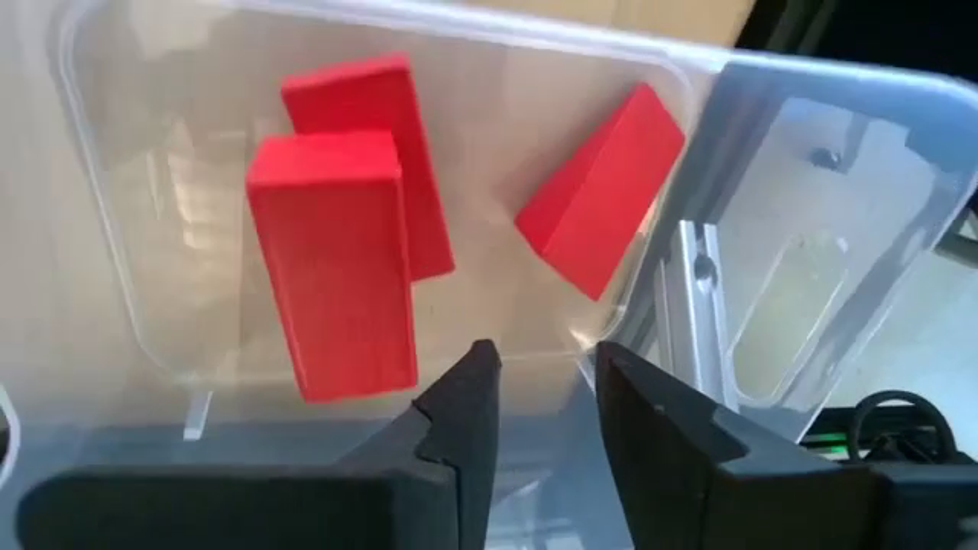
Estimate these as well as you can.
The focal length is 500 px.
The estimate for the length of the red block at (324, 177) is 6.3 cm.
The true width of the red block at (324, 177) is 2.9 cm.
